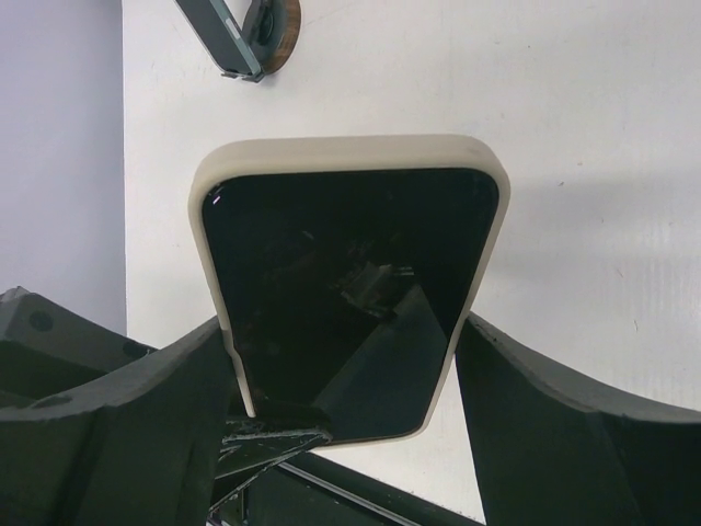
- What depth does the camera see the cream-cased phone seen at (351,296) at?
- around 0.121 m
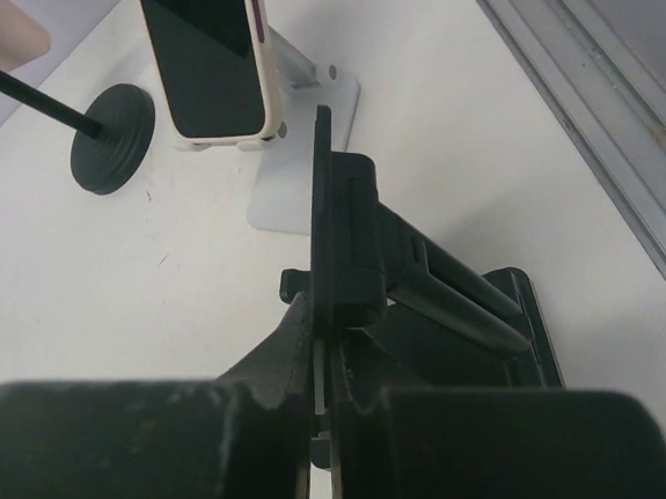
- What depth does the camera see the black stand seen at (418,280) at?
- around 0.130 m
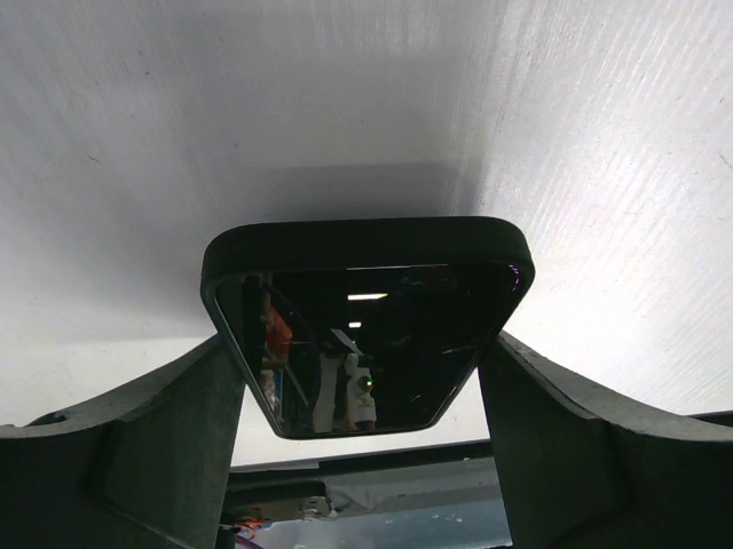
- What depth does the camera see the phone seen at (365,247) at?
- around 0.095 m
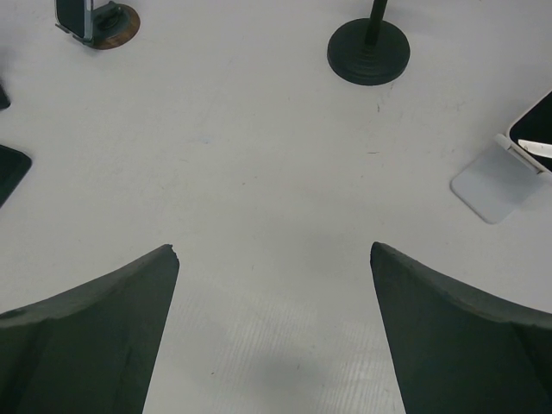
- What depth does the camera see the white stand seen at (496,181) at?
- around 0.378 m
